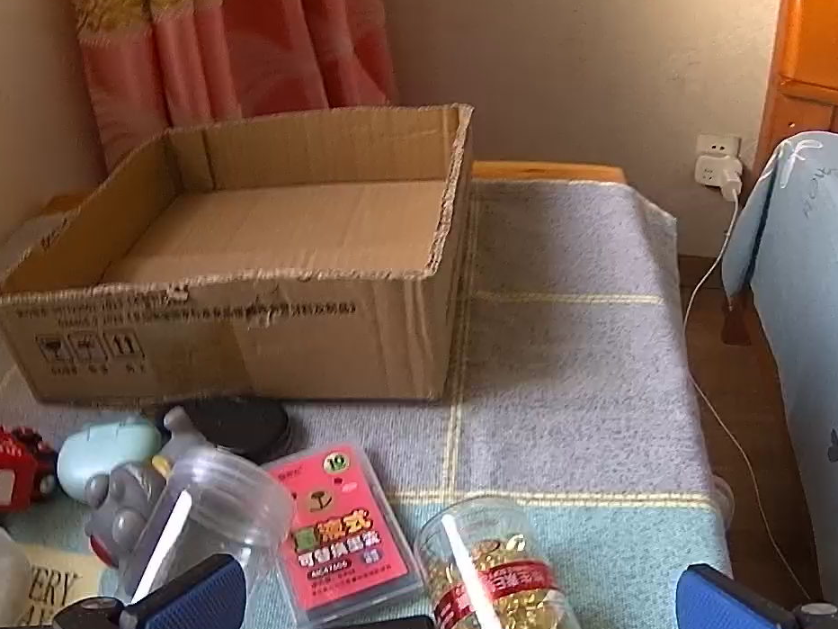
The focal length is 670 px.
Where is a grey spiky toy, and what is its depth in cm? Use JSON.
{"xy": [122, 509], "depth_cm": 24.9}
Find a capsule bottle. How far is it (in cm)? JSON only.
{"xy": [513, 622], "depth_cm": 21.6}
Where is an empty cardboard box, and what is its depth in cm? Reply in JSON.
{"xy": [235, 334], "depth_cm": 30.4}
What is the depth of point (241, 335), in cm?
30.5
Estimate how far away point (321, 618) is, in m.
0.250
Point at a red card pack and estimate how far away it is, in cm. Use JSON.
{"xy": [343, 541], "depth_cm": 27.0}
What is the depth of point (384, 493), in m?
0.300
